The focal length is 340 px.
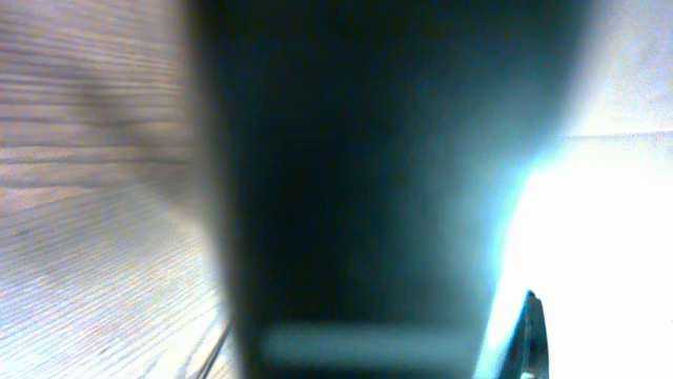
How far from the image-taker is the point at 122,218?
30.8 cm

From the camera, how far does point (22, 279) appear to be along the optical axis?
0.24m

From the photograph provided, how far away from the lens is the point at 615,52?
68.2cm

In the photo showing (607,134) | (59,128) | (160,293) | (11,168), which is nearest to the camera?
(11,168)

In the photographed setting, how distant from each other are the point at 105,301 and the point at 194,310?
110 mm

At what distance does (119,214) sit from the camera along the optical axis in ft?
1.00

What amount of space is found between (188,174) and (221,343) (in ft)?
0.72

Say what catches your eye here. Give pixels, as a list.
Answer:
- phone [367,190]

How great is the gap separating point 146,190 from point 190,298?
0.442 ft

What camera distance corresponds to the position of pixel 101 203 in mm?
289

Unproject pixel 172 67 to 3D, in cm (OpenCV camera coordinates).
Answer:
(-17.5, -12.8, 35.7)

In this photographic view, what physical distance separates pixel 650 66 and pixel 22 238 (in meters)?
0.99

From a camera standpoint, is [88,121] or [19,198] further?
[88,121]

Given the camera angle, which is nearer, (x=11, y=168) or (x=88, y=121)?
(x=11, y=168)

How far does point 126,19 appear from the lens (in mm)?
308

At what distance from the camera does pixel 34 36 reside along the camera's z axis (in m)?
0.24

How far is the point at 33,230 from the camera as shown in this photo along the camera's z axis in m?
0.24

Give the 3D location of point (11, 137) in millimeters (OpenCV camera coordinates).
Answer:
(-225, -36, 232)
